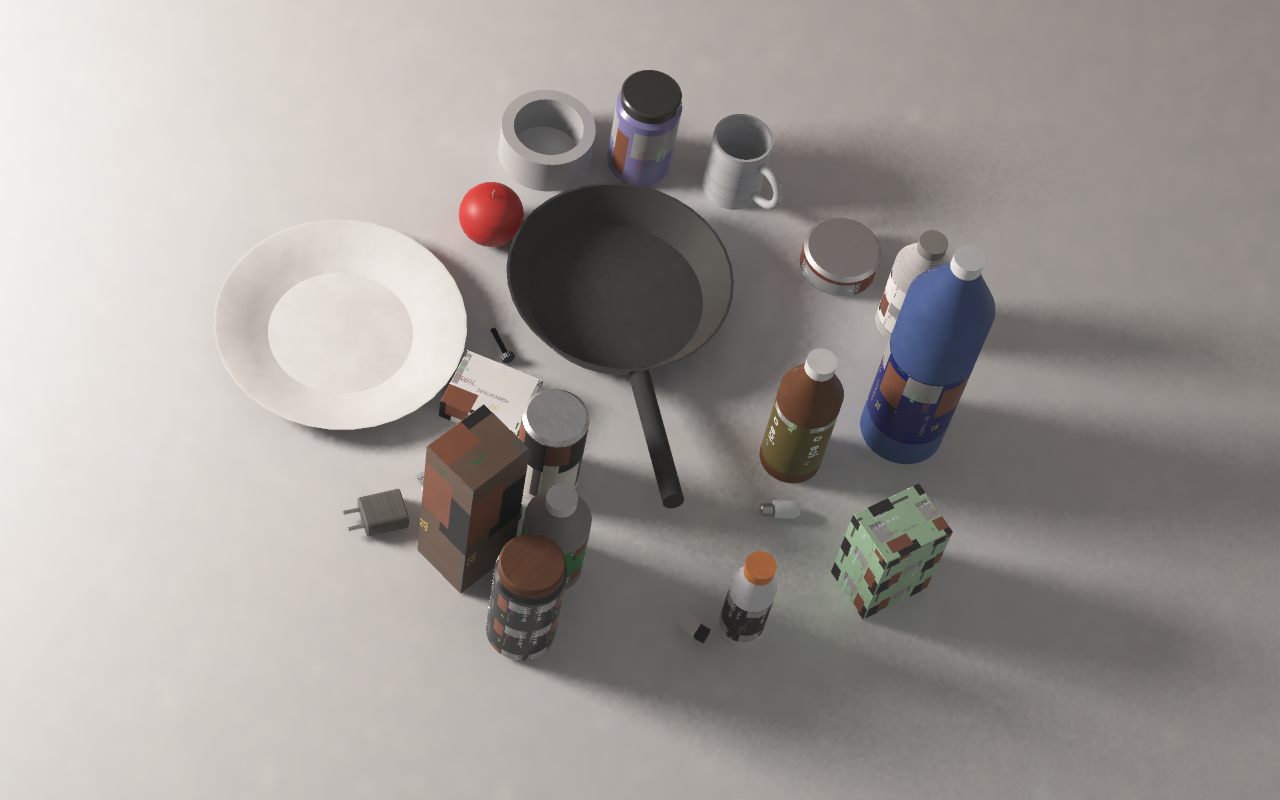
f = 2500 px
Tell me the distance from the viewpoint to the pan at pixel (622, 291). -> About 2.66 m.
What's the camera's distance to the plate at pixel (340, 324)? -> About 2.59 m.
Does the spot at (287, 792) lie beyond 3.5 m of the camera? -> No.
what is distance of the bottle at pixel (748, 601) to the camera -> About 2.37 m.
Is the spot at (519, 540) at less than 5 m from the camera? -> Yes.
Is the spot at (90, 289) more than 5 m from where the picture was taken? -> No.
